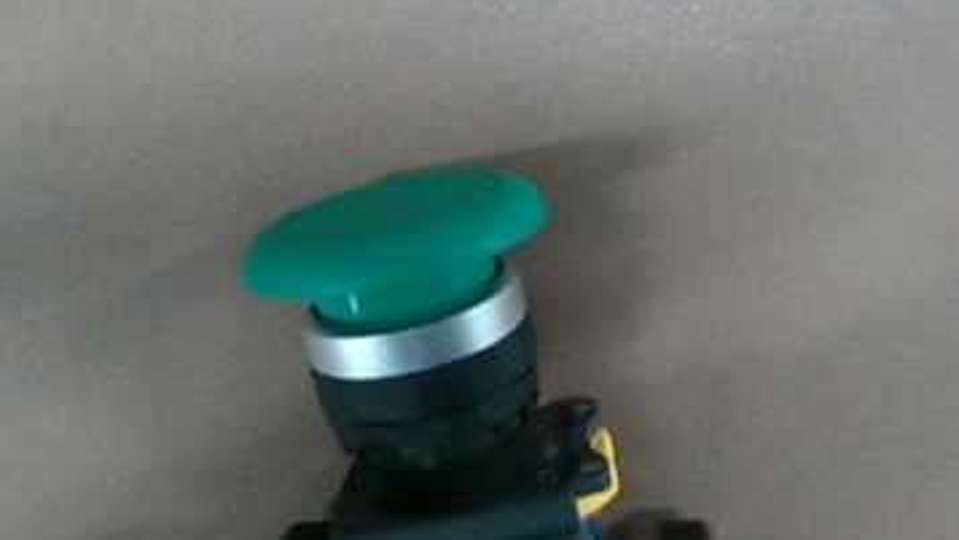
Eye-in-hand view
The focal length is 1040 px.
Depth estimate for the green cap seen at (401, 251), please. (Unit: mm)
126 mm.
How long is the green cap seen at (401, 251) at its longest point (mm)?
38 mm.
